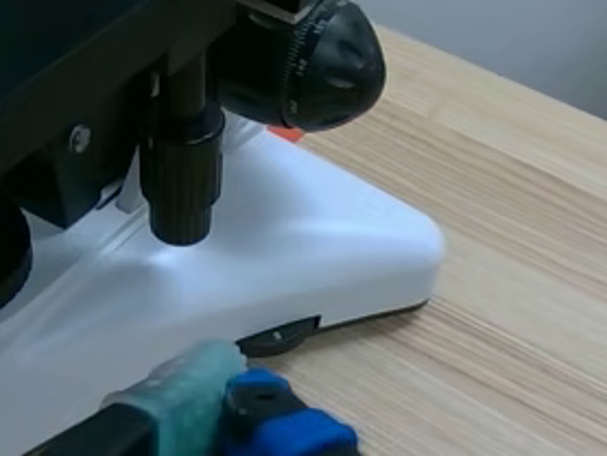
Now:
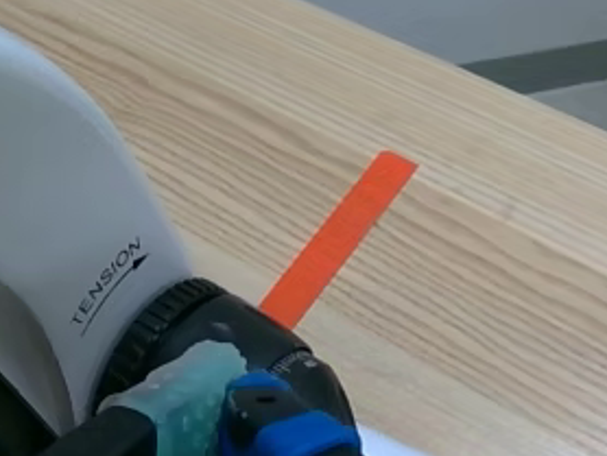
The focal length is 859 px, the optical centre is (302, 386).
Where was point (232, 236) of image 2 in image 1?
hidden
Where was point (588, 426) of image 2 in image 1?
[504, 239]
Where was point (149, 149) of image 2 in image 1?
hidden
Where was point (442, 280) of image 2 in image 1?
[387, 145]
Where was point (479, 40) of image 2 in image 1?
hidden
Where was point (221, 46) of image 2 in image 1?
out of view
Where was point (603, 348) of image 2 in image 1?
[511, 195]
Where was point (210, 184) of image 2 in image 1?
hidden
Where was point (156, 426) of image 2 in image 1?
on the gripper
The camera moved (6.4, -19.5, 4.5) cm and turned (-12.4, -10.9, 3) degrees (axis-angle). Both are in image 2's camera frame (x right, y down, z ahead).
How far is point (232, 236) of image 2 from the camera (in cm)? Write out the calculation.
Match in image 1: hidden, so can't triangulate
Estimated depth ≈ 40.4 cm
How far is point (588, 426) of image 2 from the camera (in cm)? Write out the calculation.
Match in image 1: (504, 239)
Lens distortion: small
With the camera's turn undone = (504, 239) rotated by (12.4, 10.9, -3) degrees = (694, 2)
Parallax in y = 2 − 426 = -424 px
Pixels from centre = 2 − 386 = -384 px
Depth = (focal length × move down − pixels from centre × move ahead) / parallax = (859 × (-19.5) − (-384) × 4.5) / (-424) = (-16750.5 − (-1728)) / (-424) = -15022.5 / (-424) = 35.4 cm
